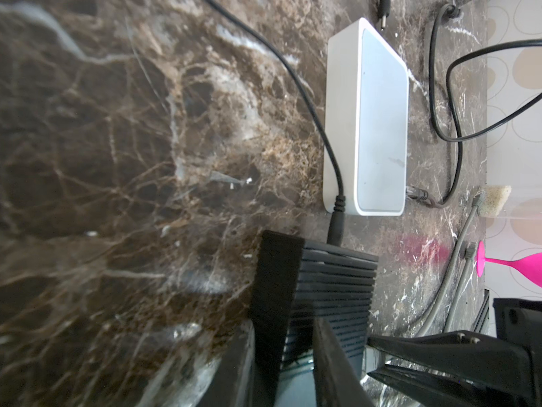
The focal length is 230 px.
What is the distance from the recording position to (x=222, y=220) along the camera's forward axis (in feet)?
0.320

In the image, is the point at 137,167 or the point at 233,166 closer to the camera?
the point at 137,167

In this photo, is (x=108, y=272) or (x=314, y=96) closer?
(x=108, y=272)

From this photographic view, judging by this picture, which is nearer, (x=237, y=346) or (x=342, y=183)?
(x=237, y=346)

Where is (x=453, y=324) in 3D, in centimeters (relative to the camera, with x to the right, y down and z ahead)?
(29.2, 18.1, 34.9)

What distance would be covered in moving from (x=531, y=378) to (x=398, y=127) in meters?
0.145

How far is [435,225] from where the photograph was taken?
0.282 meters

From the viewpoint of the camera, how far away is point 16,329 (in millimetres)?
62

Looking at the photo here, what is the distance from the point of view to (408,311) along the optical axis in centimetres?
22.8

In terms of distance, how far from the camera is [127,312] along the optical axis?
77 mm

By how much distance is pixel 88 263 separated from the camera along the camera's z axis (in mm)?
71

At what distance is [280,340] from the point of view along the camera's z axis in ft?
0.279

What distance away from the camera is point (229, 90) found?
3.89 inches

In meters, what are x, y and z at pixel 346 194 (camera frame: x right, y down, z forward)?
(0.041, -0.005, 0.122)

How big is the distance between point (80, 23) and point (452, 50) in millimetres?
433

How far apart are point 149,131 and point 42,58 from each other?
29mm

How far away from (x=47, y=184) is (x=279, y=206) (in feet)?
0.275
